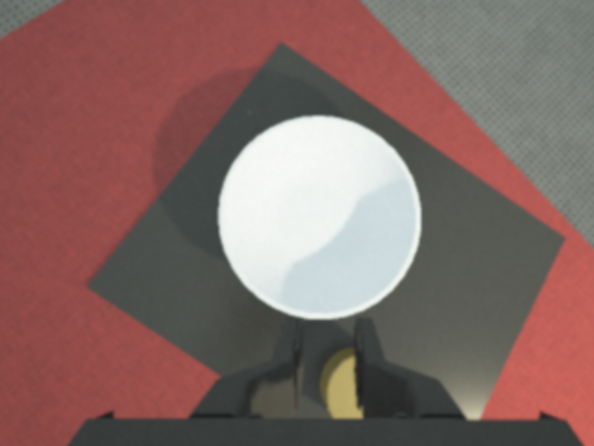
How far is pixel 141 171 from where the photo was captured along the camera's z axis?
1.223ft

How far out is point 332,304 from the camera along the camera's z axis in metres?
0.337

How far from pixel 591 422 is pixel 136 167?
1.457 ft

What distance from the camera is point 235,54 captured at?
391 millimetres

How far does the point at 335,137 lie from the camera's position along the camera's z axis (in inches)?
14.00

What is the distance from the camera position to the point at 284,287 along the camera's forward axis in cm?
34.5

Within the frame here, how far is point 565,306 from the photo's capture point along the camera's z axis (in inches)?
15.34

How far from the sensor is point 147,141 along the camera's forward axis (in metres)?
0.376

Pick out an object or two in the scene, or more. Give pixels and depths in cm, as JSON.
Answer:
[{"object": "bowl", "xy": [319, 217], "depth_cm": 37.4}]

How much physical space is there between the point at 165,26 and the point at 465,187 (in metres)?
0.305

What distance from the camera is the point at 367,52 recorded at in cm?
40.2

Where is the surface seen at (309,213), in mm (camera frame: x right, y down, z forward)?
(12, -9, 374)

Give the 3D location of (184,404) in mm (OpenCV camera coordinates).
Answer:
(-83, 135, 356)
